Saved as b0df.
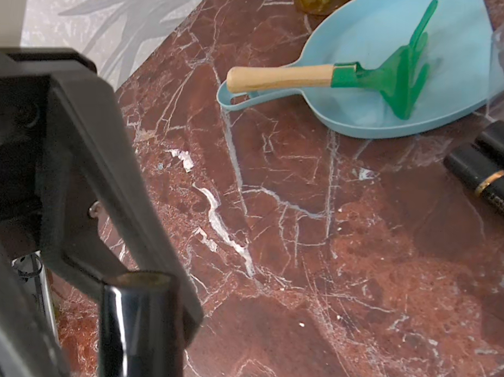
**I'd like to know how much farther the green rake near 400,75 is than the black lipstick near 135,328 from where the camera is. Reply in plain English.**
It's 0.289 metres deeper.

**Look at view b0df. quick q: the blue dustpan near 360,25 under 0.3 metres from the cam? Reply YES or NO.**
NO

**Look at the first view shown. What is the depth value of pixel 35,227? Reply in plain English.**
It's 0.121 metres away.

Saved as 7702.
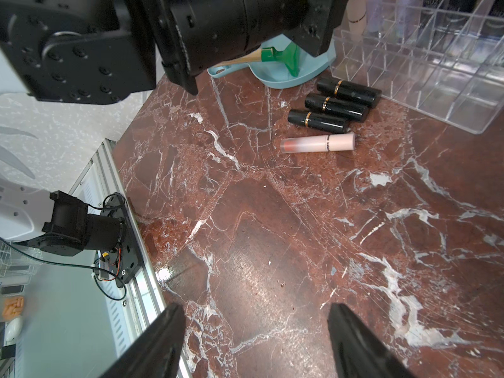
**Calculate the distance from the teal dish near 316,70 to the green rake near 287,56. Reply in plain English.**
The distance is about 0.058 metres.

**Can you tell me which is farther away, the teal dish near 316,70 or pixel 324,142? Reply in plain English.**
The teal dish near 316,70 is further.

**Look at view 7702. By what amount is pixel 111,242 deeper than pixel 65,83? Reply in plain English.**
Estimated 0.280 metres.

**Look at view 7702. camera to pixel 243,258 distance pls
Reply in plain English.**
It's about 0.293 metres away.

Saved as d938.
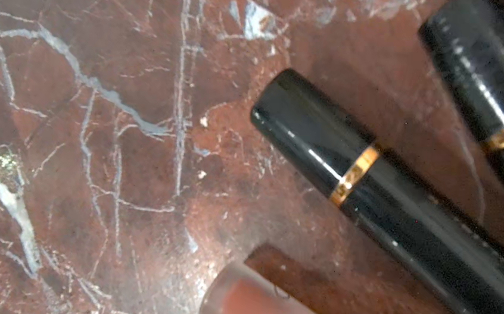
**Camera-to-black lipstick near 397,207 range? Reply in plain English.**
The depth is 0.089 metres.

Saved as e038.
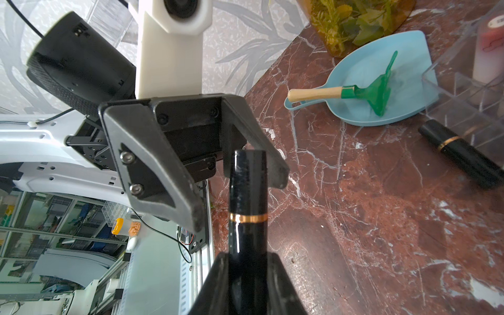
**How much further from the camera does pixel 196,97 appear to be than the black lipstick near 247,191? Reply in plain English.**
Around 0.048 metres deeper.

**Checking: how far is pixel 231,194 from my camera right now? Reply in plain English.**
That's 0.088 metres.

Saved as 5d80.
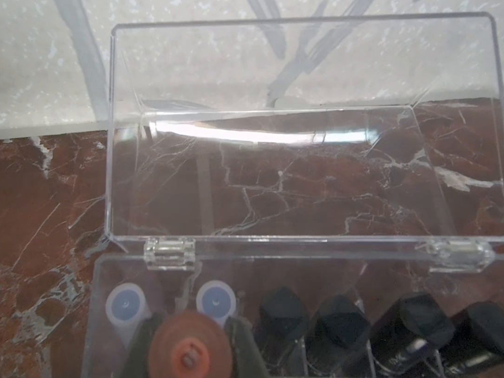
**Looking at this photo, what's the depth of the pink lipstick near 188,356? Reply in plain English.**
Around 0.068 metres.

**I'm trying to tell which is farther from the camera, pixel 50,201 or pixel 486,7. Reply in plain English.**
Pixel 486,7 is further away.

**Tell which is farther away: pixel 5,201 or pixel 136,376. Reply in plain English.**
I'd go with pixel 5,201.

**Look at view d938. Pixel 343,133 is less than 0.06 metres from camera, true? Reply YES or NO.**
NO

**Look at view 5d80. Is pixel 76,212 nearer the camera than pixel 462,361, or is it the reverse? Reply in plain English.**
Going with pixel 462,361.

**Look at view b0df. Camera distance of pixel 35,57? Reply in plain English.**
About 0.111 metres from the camera.

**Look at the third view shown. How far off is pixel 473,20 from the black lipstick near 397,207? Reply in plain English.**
That's roughly 0.042 metres.

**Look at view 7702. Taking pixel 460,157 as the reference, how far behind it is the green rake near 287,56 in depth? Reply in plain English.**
The gap is 0.129 metres.

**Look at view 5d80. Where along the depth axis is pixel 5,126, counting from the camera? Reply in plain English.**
I'd estimate 0.315 metres.

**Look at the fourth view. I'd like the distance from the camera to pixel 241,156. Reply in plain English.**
I'd say 0.085 metres.

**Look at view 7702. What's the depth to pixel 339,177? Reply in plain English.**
Roughly 0.255 metres.

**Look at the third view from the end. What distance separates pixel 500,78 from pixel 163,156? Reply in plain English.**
Around 0.100 metres, point to point.

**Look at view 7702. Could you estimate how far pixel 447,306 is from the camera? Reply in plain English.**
Estimated at 0.180 metres.

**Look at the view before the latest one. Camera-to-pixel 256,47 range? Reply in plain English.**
That's 0.555 metres.

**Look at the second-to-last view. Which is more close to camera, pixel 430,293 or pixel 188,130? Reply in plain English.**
Pixel 188,130 is in front.

